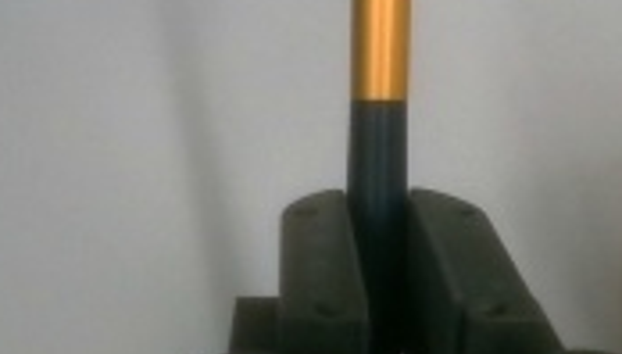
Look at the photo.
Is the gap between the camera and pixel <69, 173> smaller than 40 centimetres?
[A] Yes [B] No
[A] Yes
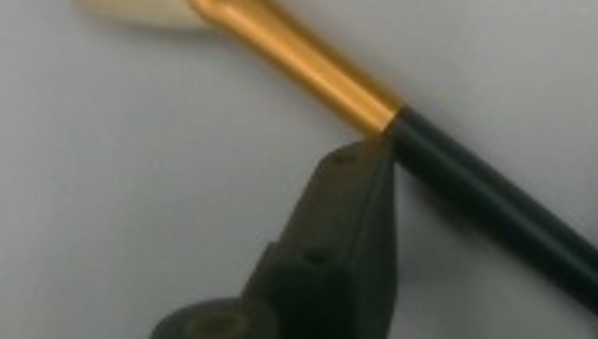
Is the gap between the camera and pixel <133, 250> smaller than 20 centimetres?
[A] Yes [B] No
[A] Yes
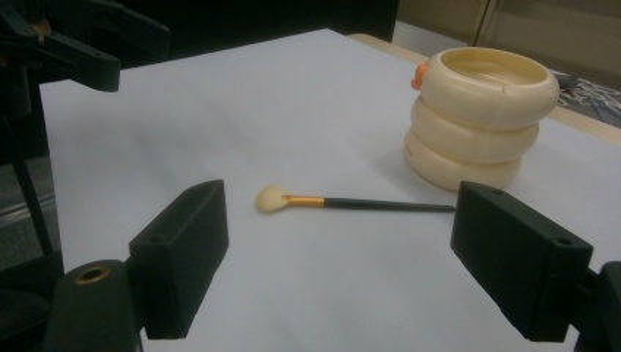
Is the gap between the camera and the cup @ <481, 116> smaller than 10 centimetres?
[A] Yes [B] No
[B] No
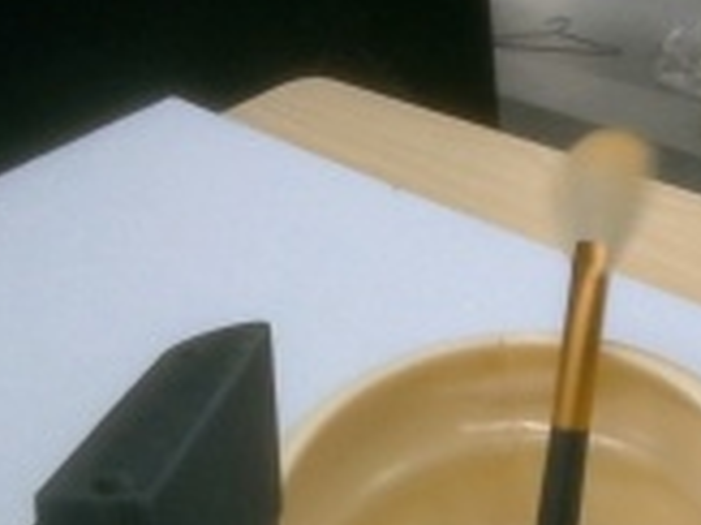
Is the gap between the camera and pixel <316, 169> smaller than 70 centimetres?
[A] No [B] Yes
[B] Yes
